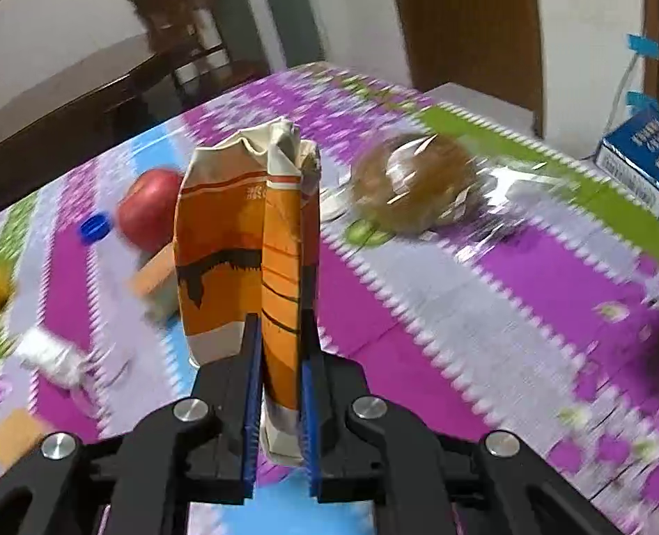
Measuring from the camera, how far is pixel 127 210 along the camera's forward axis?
0.306 metres

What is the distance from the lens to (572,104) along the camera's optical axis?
1339 mm

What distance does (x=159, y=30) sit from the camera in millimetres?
1821

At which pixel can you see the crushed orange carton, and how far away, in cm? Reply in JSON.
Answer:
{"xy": [249, 252], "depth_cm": 11.8}

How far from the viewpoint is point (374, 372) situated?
225mm

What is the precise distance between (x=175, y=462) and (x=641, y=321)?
0.245m

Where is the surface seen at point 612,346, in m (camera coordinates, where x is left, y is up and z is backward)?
(-0.155, -0.046, -0.193)

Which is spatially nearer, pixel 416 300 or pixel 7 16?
pixel 416 300

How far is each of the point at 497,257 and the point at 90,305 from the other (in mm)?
315

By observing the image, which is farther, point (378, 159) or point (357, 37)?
point (357, 37)

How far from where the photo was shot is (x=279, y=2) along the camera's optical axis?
217.5 centimetres

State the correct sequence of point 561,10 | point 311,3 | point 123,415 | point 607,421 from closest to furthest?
point 607,421 < point 123,415 < point 561,10 < point 311,3

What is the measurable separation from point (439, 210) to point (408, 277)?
0.052 metres

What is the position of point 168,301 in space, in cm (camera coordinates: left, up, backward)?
(11.2, -2.5, -28.5)

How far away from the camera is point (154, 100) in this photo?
199.7cm

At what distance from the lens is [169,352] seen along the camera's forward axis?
26.5cm

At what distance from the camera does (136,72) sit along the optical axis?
1.019m

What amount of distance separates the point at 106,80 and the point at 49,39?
3.734 ft
